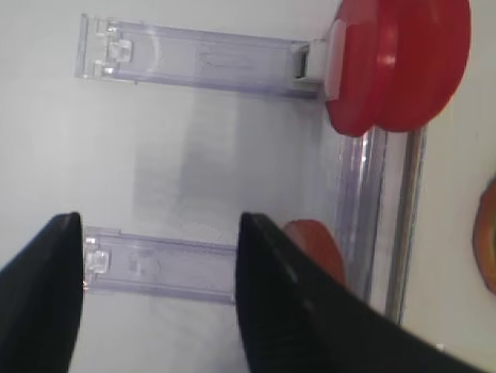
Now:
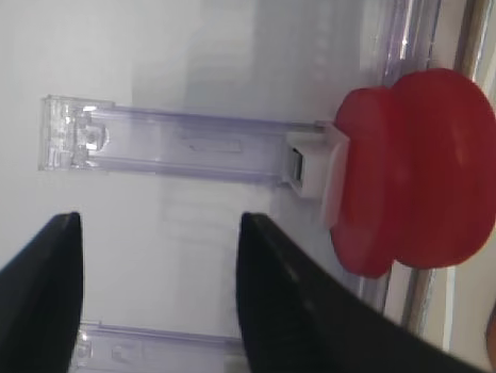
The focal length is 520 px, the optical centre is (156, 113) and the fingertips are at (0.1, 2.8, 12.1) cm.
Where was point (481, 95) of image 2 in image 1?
out of view
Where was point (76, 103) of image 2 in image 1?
[110, 20]
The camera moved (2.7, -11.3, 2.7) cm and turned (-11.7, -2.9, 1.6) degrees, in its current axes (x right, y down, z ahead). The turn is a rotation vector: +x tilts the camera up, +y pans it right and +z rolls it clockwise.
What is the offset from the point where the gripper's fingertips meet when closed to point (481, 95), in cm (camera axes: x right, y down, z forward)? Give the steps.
In image 1: out of view, so can't triangulate
Estimated depth ≈ 19.8 cm
Right of the camera ≈ 12.2 cm
Down from the camera ≈ -0.7 cm
From the fingertips = (right, down, depth) − fingertips = (12.2, -0.7, 19.8) − (0.1, 2.8, 12.1) = (12.1, -3.5, 7.7) cm
Between the fingers? no
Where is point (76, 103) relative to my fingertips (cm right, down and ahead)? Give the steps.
In image 1: (110, 20)
Lens distortion: small
With the camera's turn undone = (110, 20) rotated by (11.7, 2.9, -1.6) degrees = (130, -94)
Disparity in y = -94 − 103 = -197 px
Pixels from centre = -94 − 113 = -207 px
Depth = (focal length × move down − pixels from centre × move ahead) / disparity = (520 × (-11.3) − (-207) × 2.7) / (-197) = (-5876 − (-558.9)) / (-197) = -5317.1 / (-197) = 27.0 cm
Right of the camera = (x − centre x) × depth / focal length = (76 − 156) × 27.0 / 520 = -4.2 cm
Down from the camera = (y − centre y) × depth / focal length = (103 − 113) × 27.0 / 520 = -0.5 cm
From the fingertips = (right, down, depth) − fingertips = (-4.2, -0.5, 27.0) − (0.1, 2.8, 12.1) = (-4.3, -3.3, 14.9) cm
Between the fingers? no
